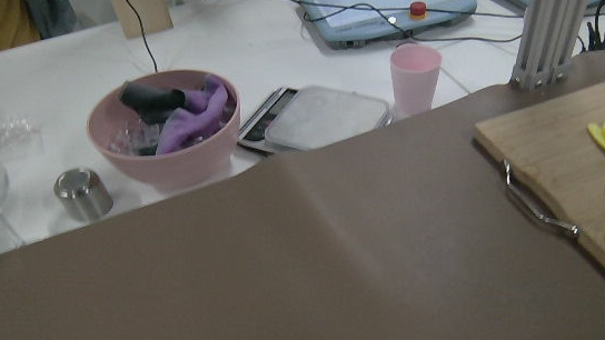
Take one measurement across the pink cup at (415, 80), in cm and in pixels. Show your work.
Physical size ≈ 6.1 cm
Endpoints: (393, 80), (436, 80)
Size in pixels = 436 - 393 = 43 px
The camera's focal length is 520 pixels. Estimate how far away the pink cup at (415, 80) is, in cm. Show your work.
Distance from the camera = focal length · physical size / size in pixels = 520 · 6.1 / 43 = 73.8 cm
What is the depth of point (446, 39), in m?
0.927
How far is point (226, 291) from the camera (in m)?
0.470
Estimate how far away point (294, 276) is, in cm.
47.7
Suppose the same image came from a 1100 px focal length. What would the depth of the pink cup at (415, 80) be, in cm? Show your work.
Distance from the camera = focal length · physical size / size in pixels = 1100 · 6.1 / 43 = 156.0 cm
